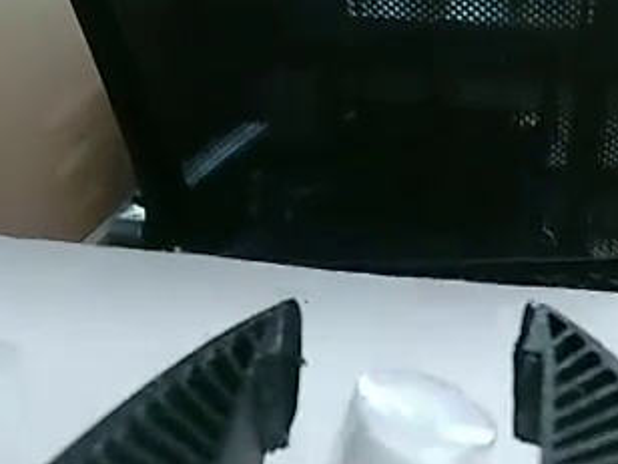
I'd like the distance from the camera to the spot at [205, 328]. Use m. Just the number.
0.425
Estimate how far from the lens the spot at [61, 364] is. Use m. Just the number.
0.408
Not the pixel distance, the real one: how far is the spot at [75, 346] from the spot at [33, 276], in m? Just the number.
0.070
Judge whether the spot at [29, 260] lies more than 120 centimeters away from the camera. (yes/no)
no
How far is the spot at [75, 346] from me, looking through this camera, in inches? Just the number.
16.5
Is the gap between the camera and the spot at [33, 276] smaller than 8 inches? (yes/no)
no
